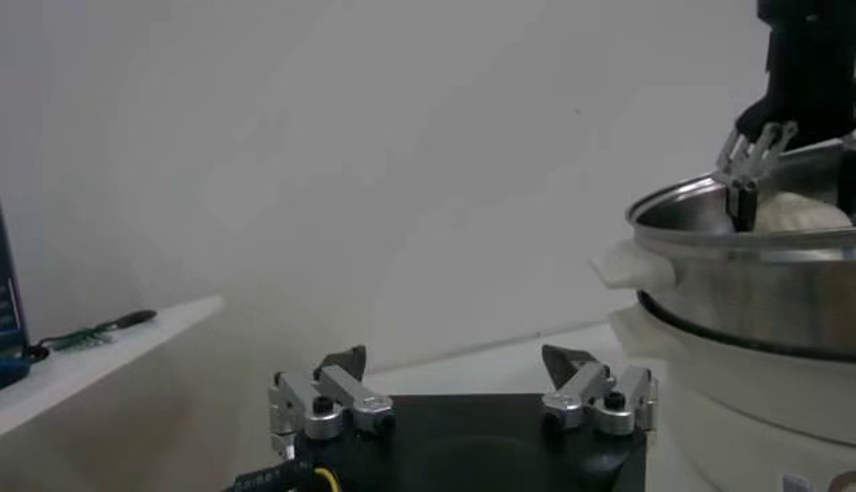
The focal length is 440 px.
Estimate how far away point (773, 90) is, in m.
0.325
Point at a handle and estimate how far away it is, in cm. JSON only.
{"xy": [634, 269], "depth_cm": 31.4}
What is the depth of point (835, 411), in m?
0.238
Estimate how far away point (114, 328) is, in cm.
58.3
